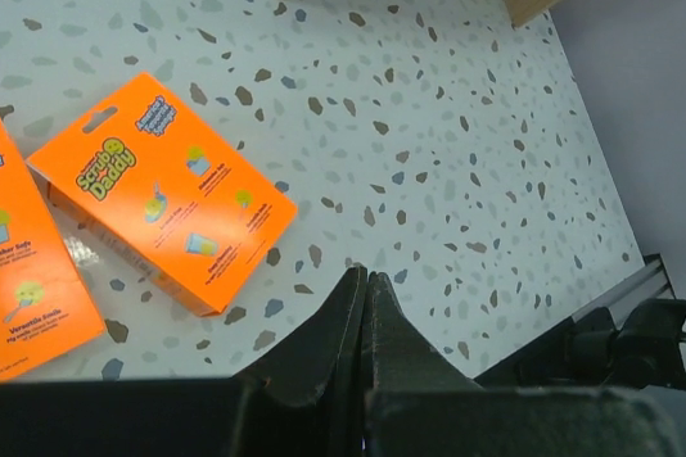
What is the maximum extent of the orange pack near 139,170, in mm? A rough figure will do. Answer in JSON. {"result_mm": 149}
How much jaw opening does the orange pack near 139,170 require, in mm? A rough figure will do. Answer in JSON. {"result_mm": 106}
